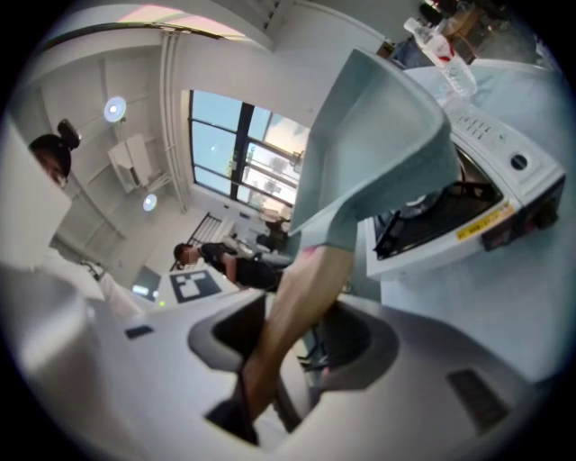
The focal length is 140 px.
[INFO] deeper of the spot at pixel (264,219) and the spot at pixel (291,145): the spot at pixel (264,219)
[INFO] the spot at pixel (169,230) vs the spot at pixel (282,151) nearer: the spot at pixel (282,151)
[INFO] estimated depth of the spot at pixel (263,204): 4.97 metres
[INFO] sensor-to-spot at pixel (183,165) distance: 3.90 metres
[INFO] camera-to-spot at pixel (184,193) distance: 4.75 metres
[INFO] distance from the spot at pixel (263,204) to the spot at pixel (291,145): 2.44 metres
